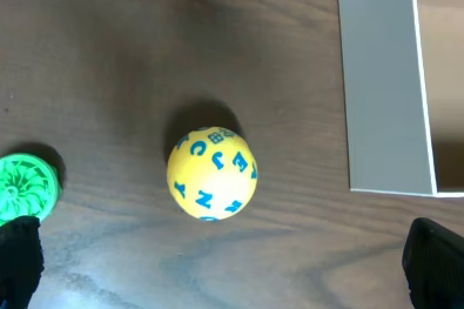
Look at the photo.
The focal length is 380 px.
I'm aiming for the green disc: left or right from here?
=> left
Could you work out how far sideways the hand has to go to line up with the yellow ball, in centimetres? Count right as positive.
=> -0.4
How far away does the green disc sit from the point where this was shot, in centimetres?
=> 25.6
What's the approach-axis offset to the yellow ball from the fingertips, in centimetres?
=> 13.9
